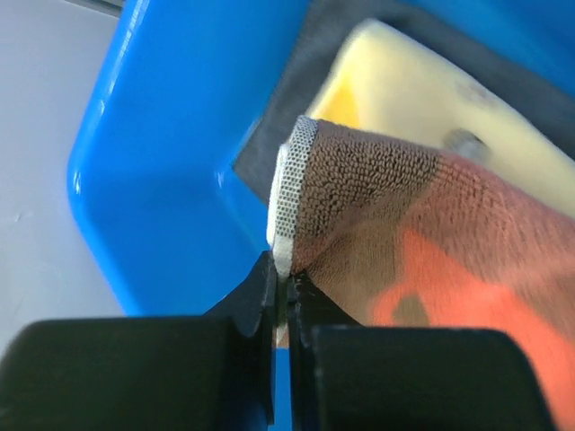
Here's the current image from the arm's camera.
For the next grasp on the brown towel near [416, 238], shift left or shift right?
Easy: right.
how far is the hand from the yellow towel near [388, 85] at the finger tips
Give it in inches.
4.5 inches from the fingertips.
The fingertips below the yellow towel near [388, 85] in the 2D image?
Yes.
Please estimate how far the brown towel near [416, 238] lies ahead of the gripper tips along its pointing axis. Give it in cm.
1.5 centimetres.
